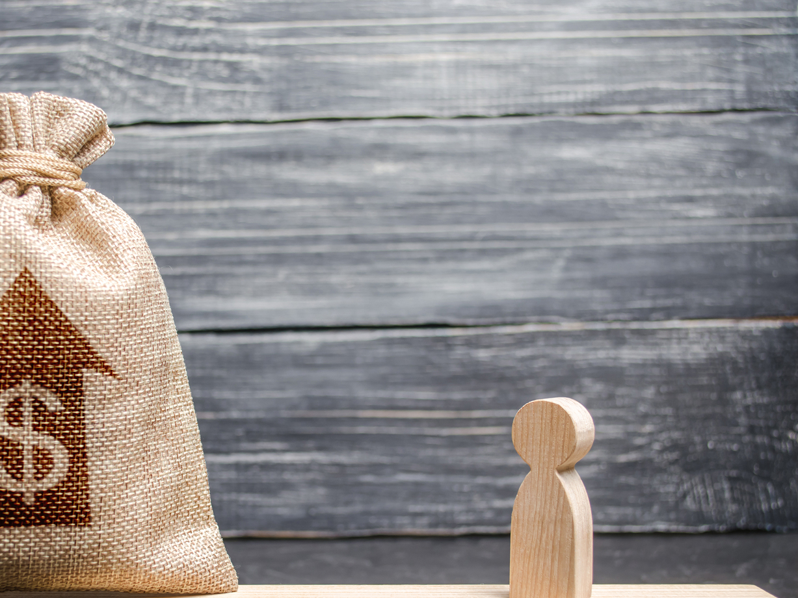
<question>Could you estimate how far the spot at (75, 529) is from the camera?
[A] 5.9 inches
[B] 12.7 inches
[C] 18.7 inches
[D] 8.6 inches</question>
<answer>B</answer>
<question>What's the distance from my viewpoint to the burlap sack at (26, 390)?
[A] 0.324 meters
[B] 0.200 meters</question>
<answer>A</answer>
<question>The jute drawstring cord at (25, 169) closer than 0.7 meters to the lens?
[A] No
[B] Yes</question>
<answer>B</answer>
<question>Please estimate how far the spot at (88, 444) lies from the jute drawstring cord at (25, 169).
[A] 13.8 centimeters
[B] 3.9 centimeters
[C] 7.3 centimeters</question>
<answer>C</answer>
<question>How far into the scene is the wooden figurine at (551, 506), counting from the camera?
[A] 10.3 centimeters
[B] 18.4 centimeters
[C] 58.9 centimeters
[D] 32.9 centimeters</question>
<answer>D</answer>
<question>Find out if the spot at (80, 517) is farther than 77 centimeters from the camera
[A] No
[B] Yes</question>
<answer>A</answer>
